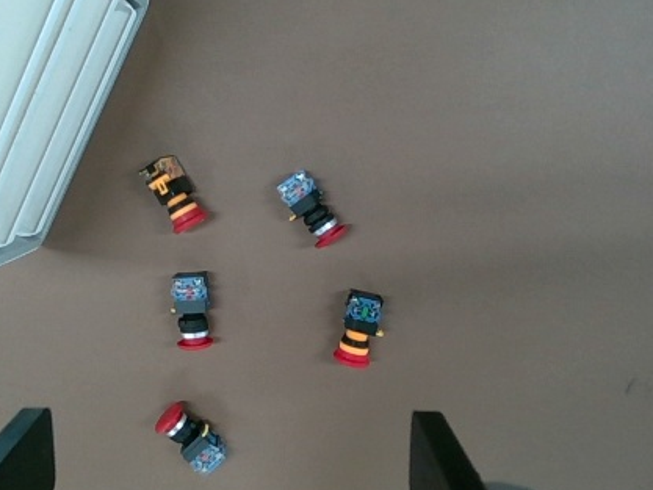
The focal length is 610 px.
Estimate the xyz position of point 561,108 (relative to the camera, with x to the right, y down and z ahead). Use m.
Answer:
(0.238, -0.139, 0.634)

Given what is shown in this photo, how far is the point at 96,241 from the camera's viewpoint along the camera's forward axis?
62.8 cm

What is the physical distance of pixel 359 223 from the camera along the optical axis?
64.2cm

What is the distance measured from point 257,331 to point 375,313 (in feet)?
0.418

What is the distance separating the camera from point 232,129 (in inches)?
24.30

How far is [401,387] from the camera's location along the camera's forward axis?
26.62 inches

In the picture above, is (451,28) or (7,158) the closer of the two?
(7,158)

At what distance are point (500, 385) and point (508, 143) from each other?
261 millimetres

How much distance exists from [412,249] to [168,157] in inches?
10.66

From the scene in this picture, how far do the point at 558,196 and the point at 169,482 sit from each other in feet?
1.721

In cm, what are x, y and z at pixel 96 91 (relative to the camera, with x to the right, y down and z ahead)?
(-22.8, -15.2, 57.6)

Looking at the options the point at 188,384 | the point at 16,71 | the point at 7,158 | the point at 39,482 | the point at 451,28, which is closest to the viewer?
the point at 39,482

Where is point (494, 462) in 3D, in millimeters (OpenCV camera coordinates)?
(183, 239, 698)

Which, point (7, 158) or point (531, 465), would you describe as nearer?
point (7, 158)

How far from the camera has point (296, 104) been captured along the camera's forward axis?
0.617 m

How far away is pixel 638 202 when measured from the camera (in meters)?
0.656

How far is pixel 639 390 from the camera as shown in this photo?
2.271ft

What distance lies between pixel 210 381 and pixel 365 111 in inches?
13.11

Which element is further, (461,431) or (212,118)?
(461,431)

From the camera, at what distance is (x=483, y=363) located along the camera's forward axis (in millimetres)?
677

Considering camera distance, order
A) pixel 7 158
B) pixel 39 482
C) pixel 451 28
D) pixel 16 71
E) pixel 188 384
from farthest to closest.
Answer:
1. pixel 188 384
2. pixel 451 28
3. pixel 7 158
4. pixel 16 71
5. pixel 39 482

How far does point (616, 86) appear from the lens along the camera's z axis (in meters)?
0.634

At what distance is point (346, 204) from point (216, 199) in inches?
5.35
